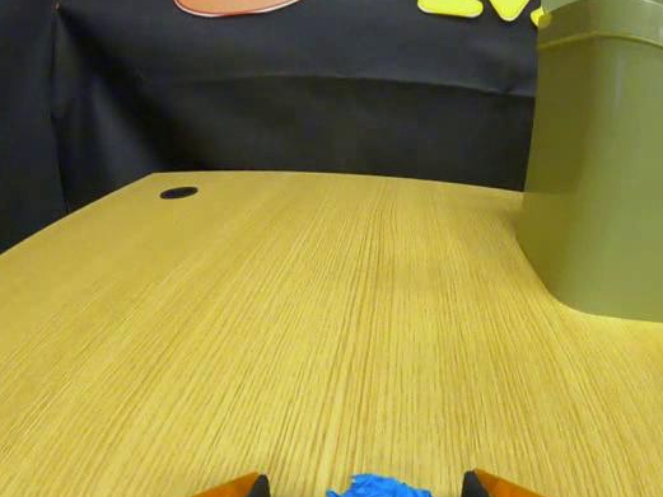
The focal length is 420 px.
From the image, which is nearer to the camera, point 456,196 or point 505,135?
point 456,196

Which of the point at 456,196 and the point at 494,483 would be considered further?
the point at 456,196

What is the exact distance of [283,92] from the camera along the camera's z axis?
2.005 feet

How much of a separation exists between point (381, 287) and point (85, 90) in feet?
2.326

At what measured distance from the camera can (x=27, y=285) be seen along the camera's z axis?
289mm

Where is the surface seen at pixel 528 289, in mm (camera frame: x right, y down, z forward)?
(154, 32, 292)

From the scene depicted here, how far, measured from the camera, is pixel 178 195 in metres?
0.518

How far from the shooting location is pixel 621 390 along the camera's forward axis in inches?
7.06

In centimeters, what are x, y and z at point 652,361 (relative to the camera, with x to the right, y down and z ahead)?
(21.6, 7.6, 20.2)

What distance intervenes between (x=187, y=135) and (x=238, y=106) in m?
0.102

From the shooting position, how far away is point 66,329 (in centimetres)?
23.1

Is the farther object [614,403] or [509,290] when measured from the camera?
[509,290]

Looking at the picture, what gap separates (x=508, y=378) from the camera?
196mm

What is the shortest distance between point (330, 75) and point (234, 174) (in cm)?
23.2

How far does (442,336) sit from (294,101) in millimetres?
522

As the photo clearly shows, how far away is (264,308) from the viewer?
261 mm

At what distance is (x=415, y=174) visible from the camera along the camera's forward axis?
0.647m

